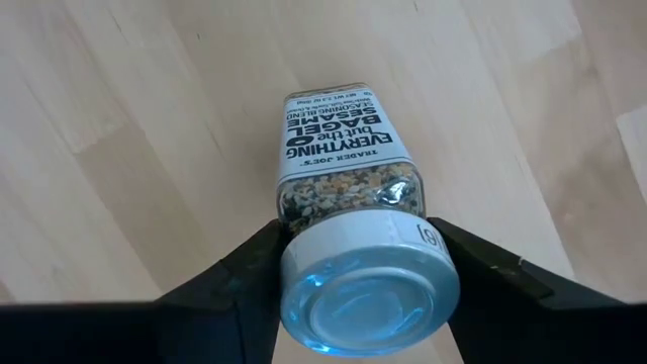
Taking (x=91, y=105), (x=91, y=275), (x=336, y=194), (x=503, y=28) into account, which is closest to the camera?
(x=336, y=194)

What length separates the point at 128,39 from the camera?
18.1cm

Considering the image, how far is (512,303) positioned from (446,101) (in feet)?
0.44

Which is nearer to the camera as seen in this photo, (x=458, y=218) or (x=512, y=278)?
(x=512, y=278)

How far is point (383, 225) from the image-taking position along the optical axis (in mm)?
77

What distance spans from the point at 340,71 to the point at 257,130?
57mm

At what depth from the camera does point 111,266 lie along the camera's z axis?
0.693ft

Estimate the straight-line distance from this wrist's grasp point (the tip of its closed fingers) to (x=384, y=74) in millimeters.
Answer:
104

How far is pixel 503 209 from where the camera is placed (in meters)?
0.19

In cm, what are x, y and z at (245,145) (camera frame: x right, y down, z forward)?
(-4.5, -2.2, 18.9)

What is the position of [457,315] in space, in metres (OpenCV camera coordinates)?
(0.034, 0.034, 0.085)

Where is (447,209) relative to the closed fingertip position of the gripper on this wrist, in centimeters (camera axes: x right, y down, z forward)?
(6.0, -0.3, 8.0)

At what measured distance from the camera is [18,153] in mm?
199

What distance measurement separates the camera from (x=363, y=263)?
7.4 cm

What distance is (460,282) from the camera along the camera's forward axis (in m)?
0.08

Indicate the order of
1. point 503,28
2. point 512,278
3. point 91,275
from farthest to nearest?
point 91,275 > point 503,28 > point 512,278

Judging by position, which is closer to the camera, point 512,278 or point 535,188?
point 512,278

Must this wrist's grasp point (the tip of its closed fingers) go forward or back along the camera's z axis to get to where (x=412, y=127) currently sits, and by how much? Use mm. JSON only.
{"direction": "forward", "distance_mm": 72}

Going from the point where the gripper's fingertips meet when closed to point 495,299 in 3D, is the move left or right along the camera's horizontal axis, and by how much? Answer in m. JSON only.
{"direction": "right", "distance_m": 0.025}

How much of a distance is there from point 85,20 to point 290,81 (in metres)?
0.12

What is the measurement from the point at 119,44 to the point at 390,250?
0.631ft

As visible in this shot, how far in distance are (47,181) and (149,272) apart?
0.08 metres

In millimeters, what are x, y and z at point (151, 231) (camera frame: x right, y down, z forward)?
(-108, 30, 204)

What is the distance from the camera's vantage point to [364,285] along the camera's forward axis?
7.8 centimetres

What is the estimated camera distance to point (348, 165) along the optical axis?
0.322ft

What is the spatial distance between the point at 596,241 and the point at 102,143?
0.29 m
